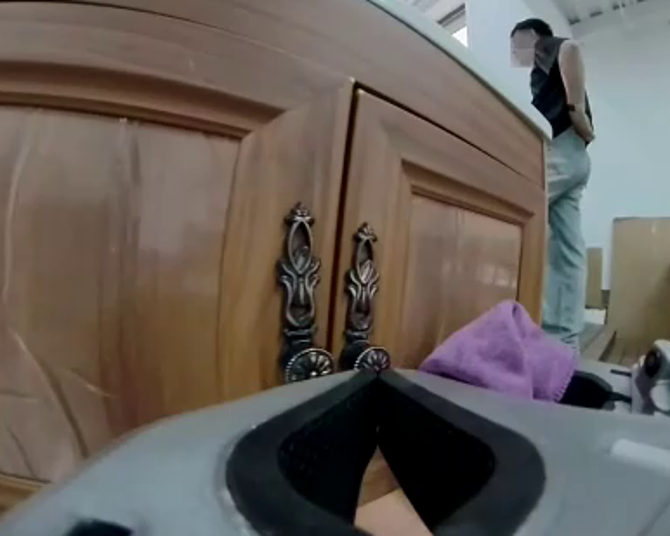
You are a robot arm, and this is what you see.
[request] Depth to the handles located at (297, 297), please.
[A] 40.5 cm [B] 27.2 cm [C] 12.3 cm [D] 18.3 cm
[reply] C
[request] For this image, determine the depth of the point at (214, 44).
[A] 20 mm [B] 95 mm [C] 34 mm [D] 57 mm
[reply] B
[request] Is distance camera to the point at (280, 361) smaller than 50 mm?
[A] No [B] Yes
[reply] A
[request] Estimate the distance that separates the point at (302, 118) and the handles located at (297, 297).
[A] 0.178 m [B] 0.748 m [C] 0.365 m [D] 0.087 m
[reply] D
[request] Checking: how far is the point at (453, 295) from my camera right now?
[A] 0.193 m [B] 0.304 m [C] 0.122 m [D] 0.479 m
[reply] A
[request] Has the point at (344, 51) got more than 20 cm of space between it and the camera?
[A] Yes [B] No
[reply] B
